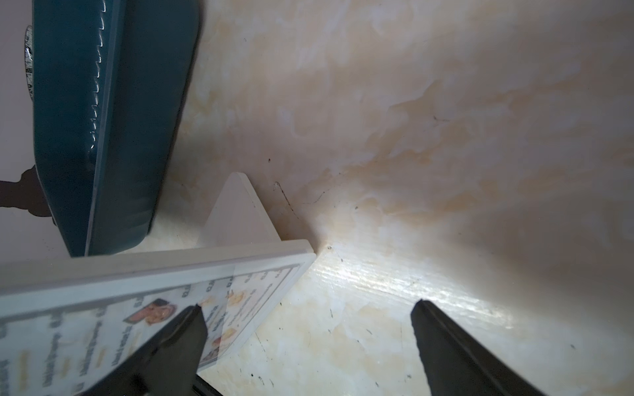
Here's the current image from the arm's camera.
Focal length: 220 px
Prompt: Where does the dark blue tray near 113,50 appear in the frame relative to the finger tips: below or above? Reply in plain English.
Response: In the frame, the dark blue tray near 113,50 is above the finger tips.

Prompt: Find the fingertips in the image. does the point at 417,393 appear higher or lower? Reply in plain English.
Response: The point at 417,393 is lower in the image.

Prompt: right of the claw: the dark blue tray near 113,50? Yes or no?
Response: No.

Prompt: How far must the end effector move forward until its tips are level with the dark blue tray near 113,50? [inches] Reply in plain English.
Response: For the fingertips to be even with the dark blue tray near 113,50, the arm must advance 5 in.

